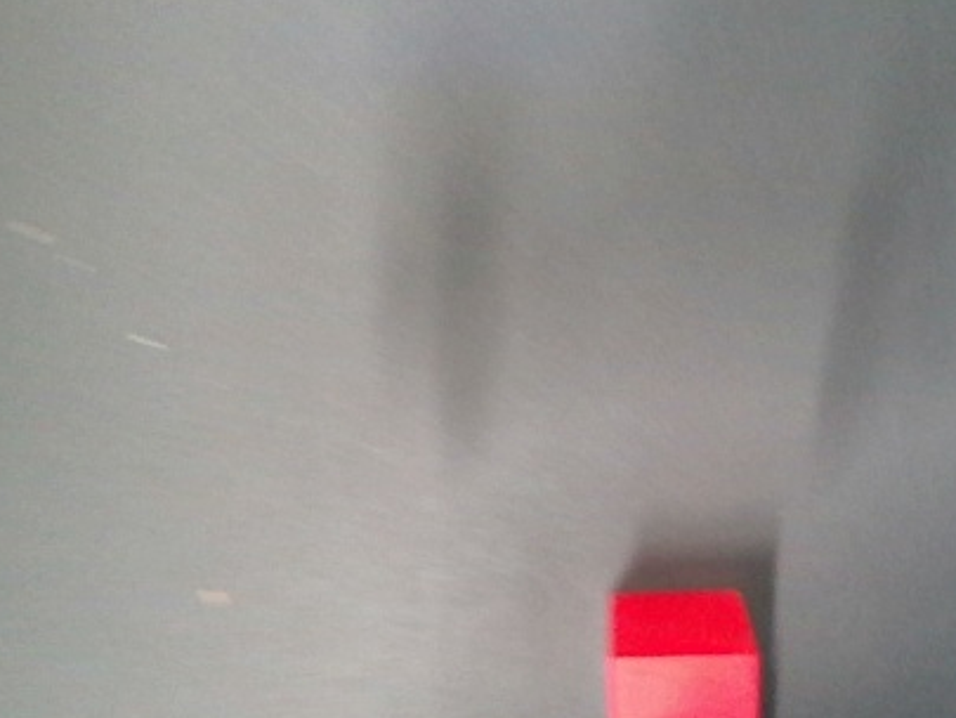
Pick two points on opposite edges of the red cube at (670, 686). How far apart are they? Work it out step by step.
Actual span ~ 3.2 cm
Edge pixels: (607, 686), (761, 686)
Apparent span = 761 - 607 = 154 px
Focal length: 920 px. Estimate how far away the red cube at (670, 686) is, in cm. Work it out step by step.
Distance = focal length * actual span / apparent span = 920 * 3.2 / 154 = 19.1 cm
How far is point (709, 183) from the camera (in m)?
0.207
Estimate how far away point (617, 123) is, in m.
0.204
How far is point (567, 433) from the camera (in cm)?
22.4
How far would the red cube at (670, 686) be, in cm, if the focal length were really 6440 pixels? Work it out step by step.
Distance = focal length * actual span / apparent span = 6440 * 3.2 / 154 = 133.8 cm
